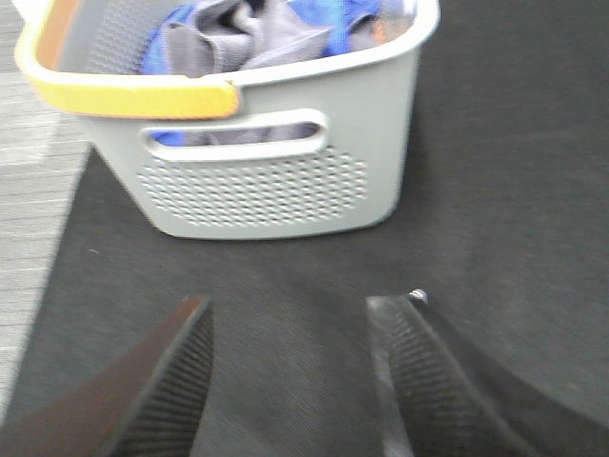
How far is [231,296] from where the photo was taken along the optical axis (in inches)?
15.43

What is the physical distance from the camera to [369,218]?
39.8cm

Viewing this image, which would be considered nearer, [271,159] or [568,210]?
[271,159]

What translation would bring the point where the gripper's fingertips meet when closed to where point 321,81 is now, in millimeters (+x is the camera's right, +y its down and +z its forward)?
(11, -105, 152)

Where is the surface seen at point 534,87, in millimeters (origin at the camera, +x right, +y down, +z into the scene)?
(244, -127, 498)

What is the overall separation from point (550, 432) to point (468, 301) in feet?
1.055

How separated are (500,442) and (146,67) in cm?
47.9

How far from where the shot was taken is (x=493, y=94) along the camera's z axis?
0.498 metres

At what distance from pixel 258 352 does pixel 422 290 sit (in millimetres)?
138

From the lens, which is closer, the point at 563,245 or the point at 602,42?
the point at 563,245

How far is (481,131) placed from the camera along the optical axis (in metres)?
0.469

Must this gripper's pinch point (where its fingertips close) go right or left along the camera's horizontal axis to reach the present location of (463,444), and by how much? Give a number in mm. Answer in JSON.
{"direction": "right", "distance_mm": 26}

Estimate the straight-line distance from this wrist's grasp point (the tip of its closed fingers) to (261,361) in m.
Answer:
0.254

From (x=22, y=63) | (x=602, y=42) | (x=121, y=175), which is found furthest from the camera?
(x=602, y=42)

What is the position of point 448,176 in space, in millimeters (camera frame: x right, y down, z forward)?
(137, -29, 441)

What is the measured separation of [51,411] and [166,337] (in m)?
0.026

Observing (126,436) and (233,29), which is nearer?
(126,436)

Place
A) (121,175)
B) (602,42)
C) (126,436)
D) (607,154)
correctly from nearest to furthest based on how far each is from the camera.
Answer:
(126,436) < (121,175) < (607,154) < (602,42)

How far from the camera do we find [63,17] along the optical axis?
1.166 ft

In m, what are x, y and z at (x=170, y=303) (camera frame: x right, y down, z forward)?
(-0.110, 0.080, 0.394)

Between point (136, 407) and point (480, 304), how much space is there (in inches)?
13.42

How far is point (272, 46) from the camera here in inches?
14.72

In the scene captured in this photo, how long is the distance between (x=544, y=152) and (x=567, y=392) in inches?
8.70

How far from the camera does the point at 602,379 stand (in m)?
0.326

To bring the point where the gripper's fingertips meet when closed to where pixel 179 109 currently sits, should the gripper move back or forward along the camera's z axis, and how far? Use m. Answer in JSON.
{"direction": "forward", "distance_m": 0.159}

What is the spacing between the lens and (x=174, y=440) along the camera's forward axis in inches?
3.50

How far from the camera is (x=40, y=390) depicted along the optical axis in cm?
36.3
